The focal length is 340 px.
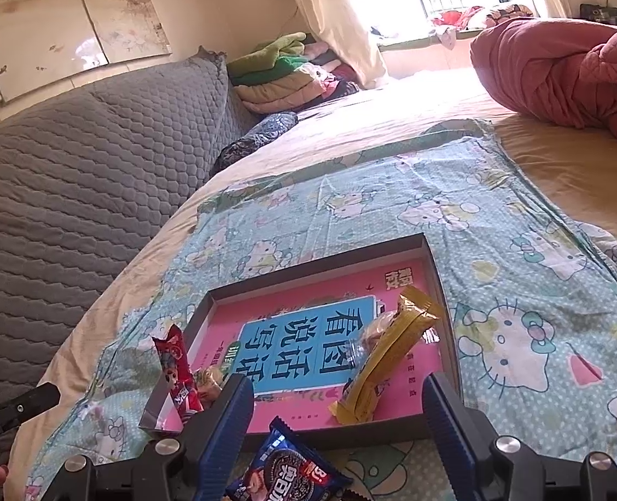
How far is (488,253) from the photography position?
0.342m

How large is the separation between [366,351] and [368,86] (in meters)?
2.281

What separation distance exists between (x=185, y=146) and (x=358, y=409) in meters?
1.254

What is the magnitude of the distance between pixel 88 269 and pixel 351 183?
2.190 ft

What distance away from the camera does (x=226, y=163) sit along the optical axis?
1334mm

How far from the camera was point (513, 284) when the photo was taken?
11.44 inches

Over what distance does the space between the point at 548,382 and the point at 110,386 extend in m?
0.541

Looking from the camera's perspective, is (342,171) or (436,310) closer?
(436,310)

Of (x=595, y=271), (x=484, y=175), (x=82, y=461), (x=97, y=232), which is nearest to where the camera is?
(x=82, y=461)

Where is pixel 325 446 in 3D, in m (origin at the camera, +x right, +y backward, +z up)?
(0.010, -0.221, -0.146)

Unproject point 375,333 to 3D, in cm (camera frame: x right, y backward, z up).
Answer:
(5.3, -25.9, -6.6)

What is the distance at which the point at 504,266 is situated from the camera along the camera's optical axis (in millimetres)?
314

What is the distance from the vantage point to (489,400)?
201mm

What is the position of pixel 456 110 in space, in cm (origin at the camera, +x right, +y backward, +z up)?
(40.4, -83.0, 40.9)

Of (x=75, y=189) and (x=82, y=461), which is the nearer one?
(x=82, y=461)

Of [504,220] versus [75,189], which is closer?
[504,220]

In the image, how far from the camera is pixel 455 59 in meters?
2.291

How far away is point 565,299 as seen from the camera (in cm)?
24.5

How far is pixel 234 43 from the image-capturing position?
2.269m

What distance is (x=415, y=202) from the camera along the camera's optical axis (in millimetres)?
497

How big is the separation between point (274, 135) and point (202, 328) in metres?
1.140

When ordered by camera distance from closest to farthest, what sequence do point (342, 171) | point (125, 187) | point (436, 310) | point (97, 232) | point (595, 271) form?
point (436, 310) < point (595, 271) < point (342, 171) < point (97, 232) < point (125, 187)

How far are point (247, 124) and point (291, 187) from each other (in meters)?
1.209
